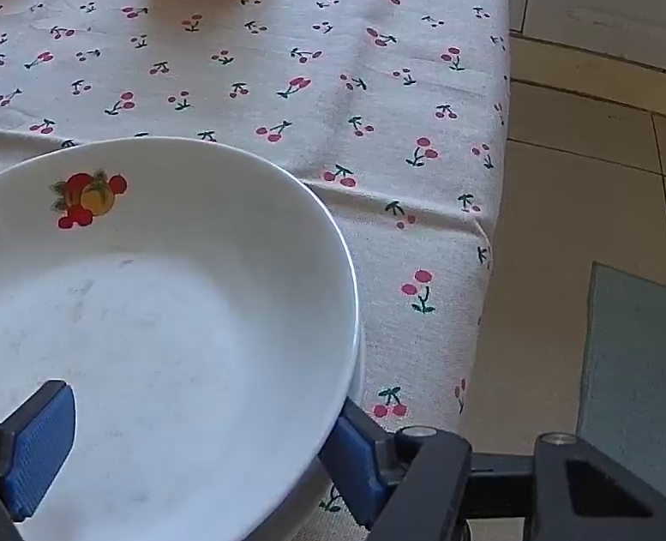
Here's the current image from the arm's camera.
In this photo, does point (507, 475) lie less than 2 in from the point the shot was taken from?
No

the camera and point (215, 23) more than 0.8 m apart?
No

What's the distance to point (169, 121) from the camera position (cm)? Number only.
29.5

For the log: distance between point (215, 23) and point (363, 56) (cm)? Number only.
9.1

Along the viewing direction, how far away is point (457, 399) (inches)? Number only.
8.6

